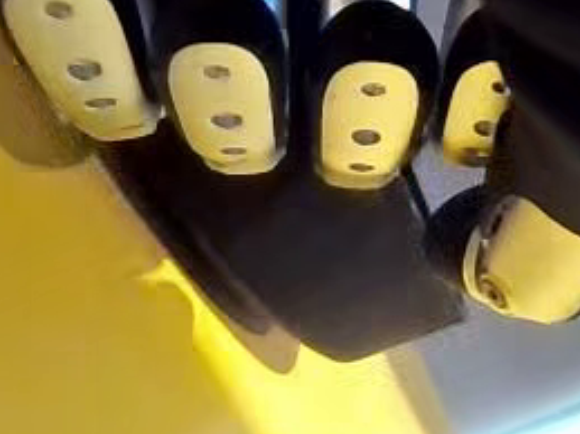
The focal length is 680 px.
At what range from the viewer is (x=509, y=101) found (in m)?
0.09

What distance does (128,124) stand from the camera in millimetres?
112

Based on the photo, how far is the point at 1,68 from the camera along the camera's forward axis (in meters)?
0.13

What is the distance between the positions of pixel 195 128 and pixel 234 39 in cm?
1.8

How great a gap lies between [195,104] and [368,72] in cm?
2.7

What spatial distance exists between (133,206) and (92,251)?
0.02 meters

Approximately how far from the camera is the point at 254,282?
0.562ft

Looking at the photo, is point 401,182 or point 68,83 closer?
point 68,83

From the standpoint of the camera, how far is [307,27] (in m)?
0.11

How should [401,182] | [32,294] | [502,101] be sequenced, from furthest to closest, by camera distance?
[401,182], [32,294], [502,101]

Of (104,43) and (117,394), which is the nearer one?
(104,43)

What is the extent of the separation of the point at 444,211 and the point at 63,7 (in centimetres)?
7.5

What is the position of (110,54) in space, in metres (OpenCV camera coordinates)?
(-0.025, -0.023, 0.100)

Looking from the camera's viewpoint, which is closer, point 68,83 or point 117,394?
point 68,83

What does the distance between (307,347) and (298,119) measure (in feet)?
0.29

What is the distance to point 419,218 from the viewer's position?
0.16 meters

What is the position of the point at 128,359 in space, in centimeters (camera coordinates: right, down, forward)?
(-3.0, 2.7, 13.4)

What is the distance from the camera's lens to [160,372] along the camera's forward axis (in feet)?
0.46

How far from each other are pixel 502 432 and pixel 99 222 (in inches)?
32.68

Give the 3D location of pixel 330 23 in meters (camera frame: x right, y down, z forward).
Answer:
(0.006, -0.030, 0.104)

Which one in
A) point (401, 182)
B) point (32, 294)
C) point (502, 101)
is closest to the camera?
point (502, 101)

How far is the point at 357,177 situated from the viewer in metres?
0.12

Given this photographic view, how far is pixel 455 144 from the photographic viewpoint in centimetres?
10.5
